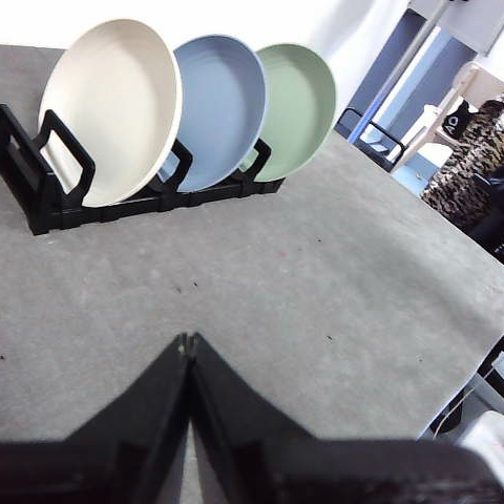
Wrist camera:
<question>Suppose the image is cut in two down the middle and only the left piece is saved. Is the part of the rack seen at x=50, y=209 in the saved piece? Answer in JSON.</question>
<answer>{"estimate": "yes"}</answer>
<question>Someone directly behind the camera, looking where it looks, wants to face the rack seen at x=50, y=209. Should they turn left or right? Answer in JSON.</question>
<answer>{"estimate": "left"}</answer>
